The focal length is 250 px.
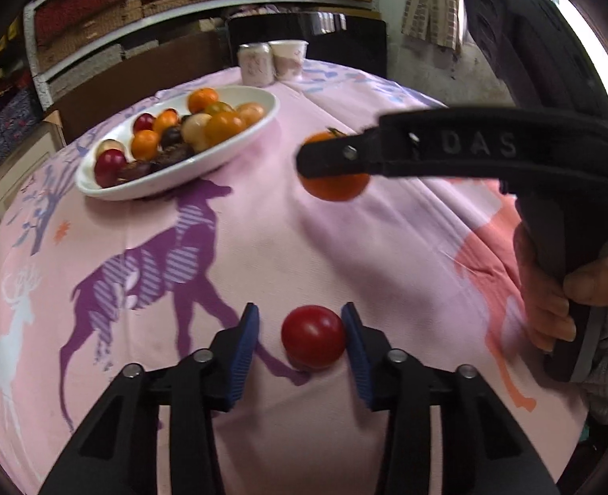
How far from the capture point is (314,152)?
113 millimetres

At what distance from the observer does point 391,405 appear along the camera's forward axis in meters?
0.06

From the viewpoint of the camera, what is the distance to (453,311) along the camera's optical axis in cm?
12.2

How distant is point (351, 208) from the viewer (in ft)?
0.58

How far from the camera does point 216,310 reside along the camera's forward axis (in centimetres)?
13.0

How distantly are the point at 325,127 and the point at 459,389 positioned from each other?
276 mm

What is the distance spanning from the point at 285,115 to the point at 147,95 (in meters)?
0.97

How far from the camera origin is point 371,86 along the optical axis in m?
0.34

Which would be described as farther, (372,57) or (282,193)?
(372,57)

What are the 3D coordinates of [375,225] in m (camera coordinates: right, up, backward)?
(0.051, 0.015, -0.167)

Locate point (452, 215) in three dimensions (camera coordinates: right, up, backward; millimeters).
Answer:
(121, 26, -172)

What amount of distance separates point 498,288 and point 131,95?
50.43 inches

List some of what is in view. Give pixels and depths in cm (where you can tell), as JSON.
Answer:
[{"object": "red fruit", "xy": [313, 337], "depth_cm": 10.1}, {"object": "printed purple deer", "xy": [152, 266], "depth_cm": 14.7}, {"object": "pink tablecloth", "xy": [382, 246], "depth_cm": 15.5}, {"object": "orange", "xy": [335, 178]}]

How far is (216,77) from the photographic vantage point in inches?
18.12

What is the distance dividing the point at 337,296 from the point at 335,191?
0.06 m

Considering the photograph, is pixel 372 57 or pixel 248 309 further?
pixel 372 57

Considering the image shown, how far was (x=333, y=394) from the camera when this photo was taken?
0.333ft

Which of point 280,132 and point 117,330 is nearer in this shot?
point 117,330
